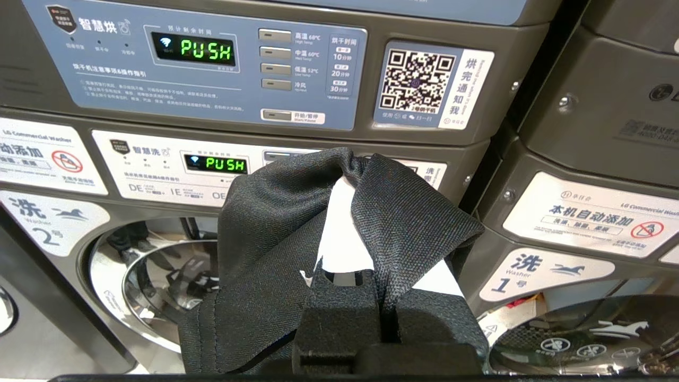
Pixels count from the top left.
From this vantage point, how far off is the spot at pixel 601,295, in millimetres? 544 millimetres or so.
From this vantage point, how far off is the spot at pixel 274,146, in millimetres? 377 millimetres or so.
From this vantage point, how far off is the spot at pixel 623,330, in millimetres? 638 millimetres or so.
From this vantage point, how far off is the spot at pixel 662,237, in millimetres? 426 millimetres or so.
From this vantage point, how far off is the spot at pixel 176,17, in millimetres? 280 millimetres or so.
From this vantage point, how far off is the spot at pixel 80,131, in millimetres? 365 millimetres or so.
